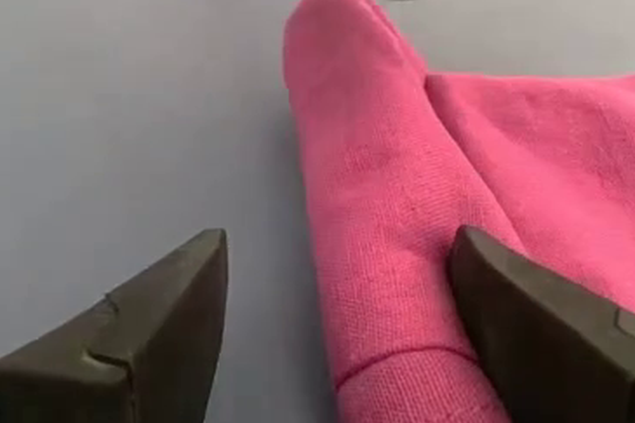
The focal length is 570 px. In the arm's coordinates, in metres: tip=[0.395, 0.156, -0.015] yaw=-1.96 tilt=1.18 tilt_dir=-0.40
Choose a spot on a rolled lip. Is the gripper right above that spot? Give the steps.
Rolled lip: pixel (385, 221)
Going straight down, the gripper lands at: (345, 249)
Error right in the picture ≈ 0.007 m
Error up in the picture ≈ 0.003 m
Picture right, in the arm's axes = (cos(yaw), sin(yaw)) = (cos(-1.96), sin(-1.96)) = (-0.379, -0.925)
Picture up, in the arm's axes = (-sin(yaw), cos(yaw)) = (0.925, -0.379)
Move = error right * picture right + error up * picture up = 0.007 * (-0.379, -0.925) + 0.003 * (0.925, -0.379) = (0.000, -0.008) m
Target = tip + move = (0.395, 0.156) + (0.000, -0.008) = (0.395, 0.148) m
Distance to move = sqrt(0.000^2 + (-0.008)^2) = 0.008 m
Lined up (within 0.02 m)? 0.008 < 0.02, so yes
